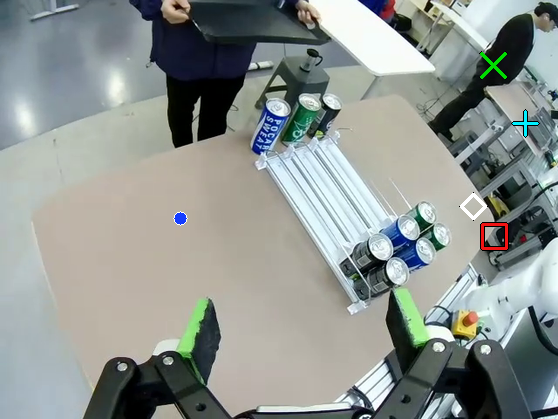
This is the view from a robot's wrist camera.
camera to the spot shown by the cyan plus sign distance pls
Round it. 160 cm
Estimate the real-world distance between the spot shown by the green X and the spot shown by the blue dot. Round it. 223 cm
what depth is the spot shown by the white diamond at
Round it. 90 cm
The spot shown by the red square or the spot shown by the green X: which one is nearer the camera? the spot shown by the green X
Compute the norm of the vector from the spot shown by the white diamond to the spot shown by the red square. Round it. 154 cm
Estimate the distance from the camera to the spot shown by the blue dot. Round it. 57 cm
